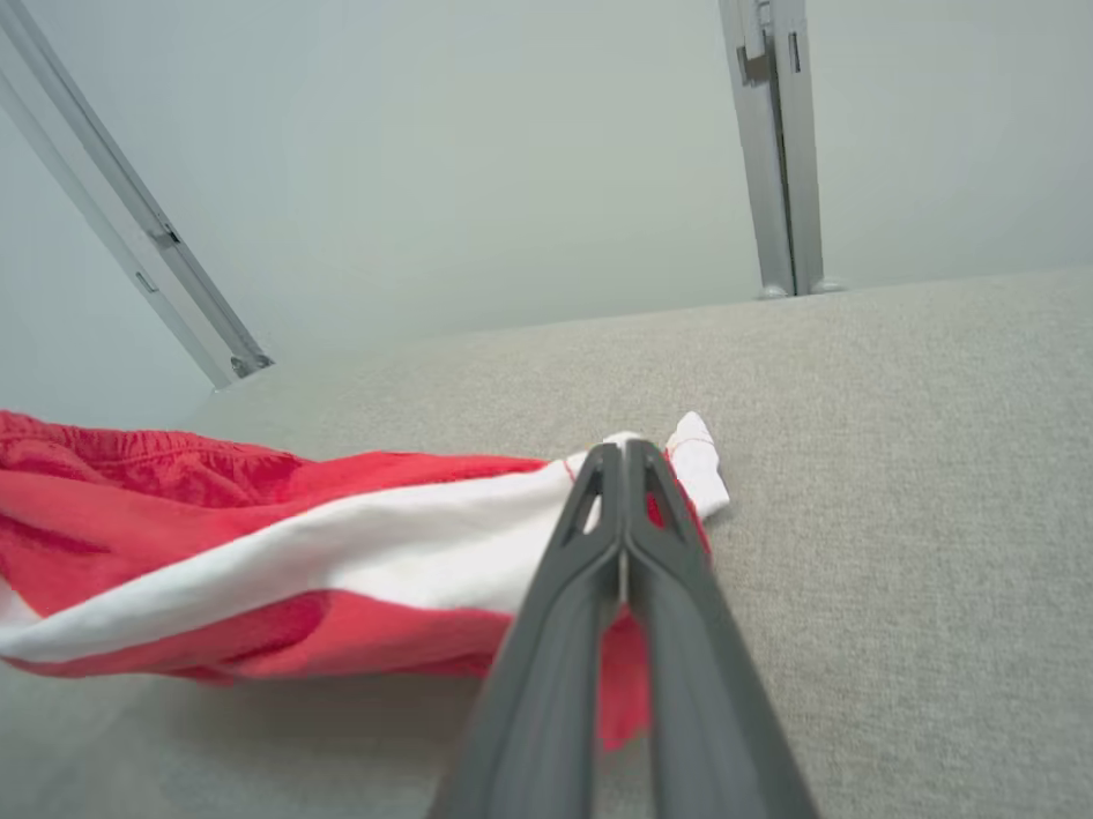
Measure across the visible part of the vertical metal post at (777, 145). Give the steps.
Physical span ≈ 7.4 cm
Opposite edges: (742, 149), (815, 142)
Span in the image = sqrt((815 - 742)^2 + (149 - 142)^2) = 73 px
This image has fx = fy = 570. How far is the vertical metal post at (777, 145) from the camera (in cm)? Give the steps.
Distance from the camera = focal length * physical span / span in the image = 570 * 7.4 / 73 = 57.8 cm
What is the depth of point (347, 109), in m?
0.730
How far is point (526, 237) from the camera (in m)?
0.767
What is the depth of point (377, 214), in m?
0.818
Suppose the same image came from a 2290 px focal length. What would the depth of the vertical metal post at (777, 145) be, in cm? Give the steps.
Distance from the camera = focal length * physical span / span in the image = 2290 * 7.4 / 73 = 232.1 cm
